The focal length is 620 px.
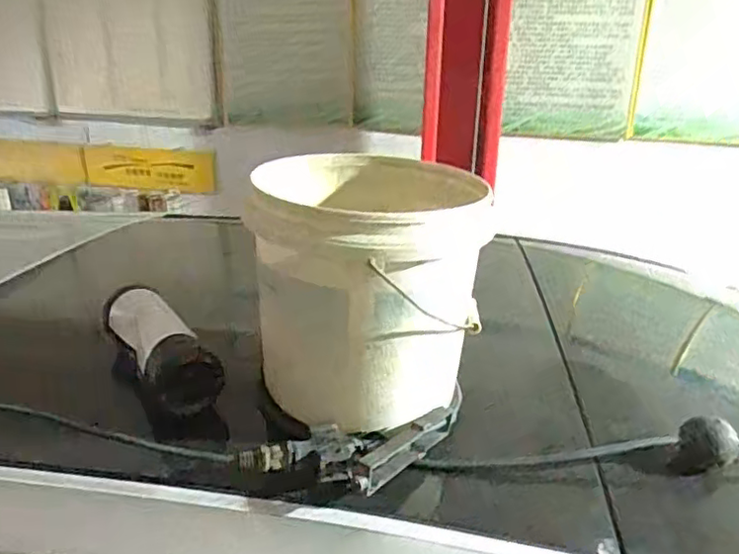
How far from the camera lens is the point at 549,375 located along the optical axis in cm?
193.4

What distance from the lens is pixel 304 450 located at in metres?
0.613

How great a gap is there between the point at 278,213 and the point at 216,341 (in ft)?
0.976

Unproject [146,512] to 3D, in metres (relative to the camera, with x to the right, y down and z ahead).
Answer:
(-0.203, 0.215, 0.568)

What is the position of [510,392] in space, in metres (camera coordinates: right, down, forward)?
(0.441, 0.361, 1.952)

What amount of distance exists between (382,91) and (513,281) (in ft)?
4.442

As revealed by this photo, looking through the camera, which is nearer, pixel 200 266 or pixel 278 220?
pixel 278 220

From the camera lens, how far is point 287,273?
24.12 inches

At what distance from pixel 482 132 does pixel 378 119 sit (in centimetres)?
49.9

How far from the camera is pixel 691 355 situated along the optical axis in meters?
2.276

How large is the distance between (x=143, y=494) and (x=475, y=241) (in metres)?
0.409

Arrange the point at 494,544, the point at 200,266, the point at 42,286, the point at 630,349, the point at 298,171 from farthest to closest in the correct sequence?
the point at 630,349 → the point at 200,266 → the point at 42,286 → the point at 298,171 → the point at 494,544

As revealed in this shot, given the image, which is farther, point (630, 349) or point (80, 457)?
point (630, 349)

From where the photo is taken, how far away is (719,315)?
226.5 centimetres

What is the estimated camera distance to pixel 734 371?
7.425 feet

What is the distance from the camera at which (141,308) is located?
79.5 cm

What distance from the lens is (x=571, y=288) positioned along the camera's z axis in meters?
2.260

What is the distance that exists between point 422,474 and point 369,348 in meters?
0.150

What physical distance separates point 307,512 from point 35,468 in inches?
11.25

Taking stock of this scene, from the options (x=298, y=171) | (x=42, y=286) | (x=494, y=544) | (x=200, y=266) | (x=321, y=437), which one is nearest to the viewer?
(x=494, y=544)

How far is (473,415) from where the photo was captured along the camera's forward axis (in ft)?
6.522

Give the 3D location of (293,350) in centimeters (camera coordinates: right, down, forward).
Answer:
(-9.2, 9.0, 76.1)

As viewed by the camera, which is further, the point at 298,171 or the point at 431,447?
the point at 298,171
